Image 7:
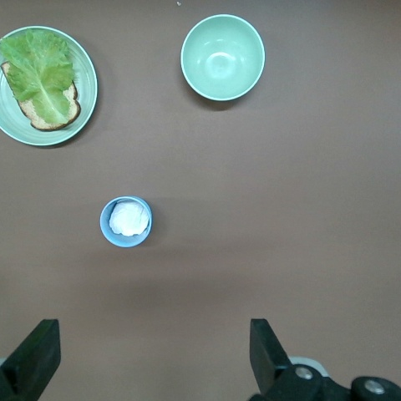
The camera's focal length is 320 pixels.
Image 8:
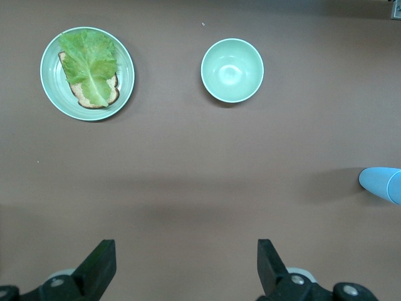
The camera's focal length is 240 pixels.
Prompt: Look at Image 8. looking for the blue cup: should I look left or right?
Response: Right

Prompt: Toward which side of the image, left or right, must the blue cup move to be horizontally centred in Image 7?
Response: Right

